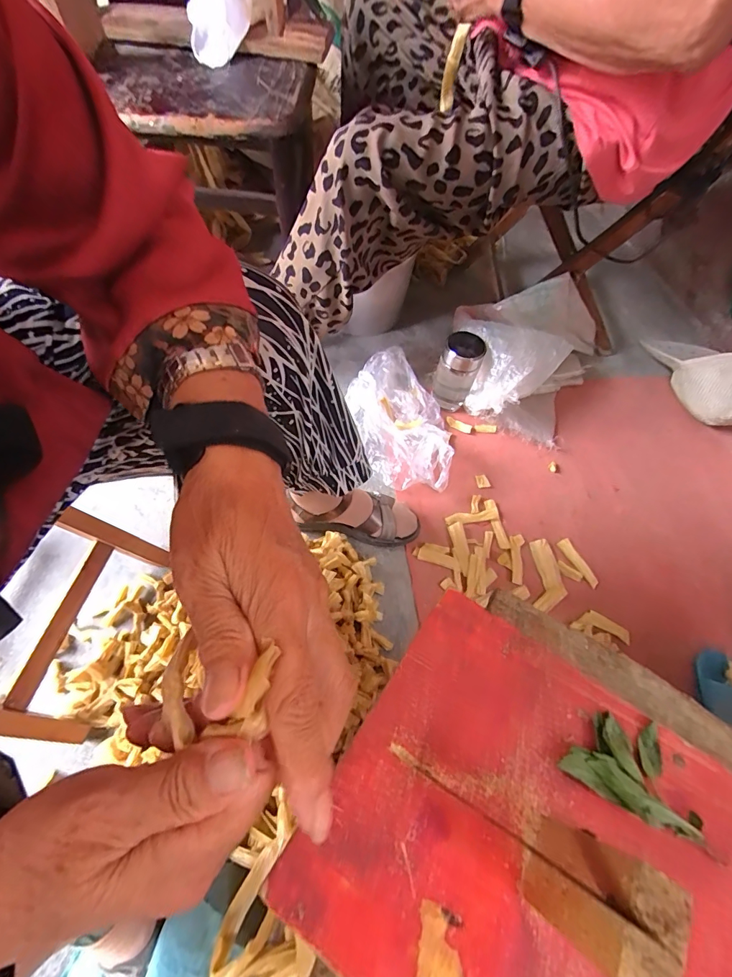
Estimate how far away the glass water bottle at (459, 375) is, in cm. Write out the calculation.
Opposite edges: (472, 333), (442, 408)
Physical span ≈ 15.9 cm
Span in pixels = √((472 - 442)² + (408 - 333)²) = 81 px
Focal length ≈ 420 px
Depth = focal length × physical span / span in pixels = 420 × 15.9 / 81 = 82.4 cm
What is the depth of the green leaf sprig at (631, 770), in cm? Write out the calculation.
Opposite edges: (562, 756), (704, 845)
Physical span ≈ 8.2 cm
Span in pixels = √((704 - 562)² + (845 - 756)²) = 168 px
Depth = focal length × physical span / span in pixels = 420 × 8.2 / 168 = 20.5 cm
